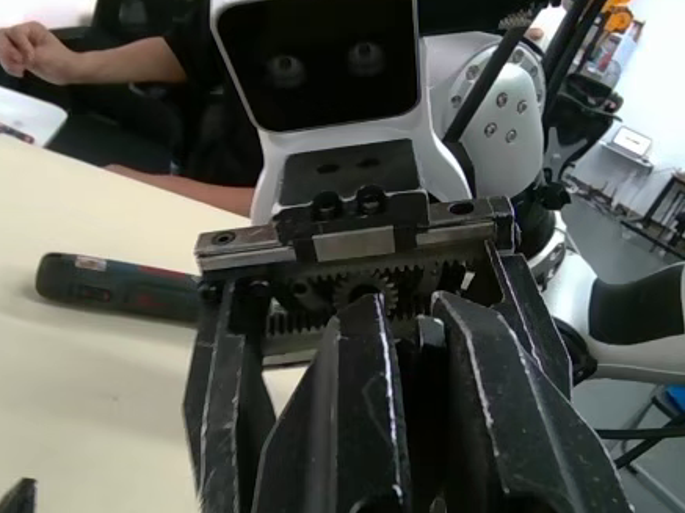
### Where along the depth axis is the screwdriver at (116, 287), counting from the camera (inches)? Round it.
about 17 in

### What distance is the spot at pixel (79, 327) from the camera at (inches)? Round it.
about 16 in

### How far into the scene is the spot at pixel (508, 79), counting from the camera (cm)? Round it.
about 22 cm

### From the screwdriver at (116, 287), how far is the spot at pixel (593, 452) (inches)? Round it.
about 16 in

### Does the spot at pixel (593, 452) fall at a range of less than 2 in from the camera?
no

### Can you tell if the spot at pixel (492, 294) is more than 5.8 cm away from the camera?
yes

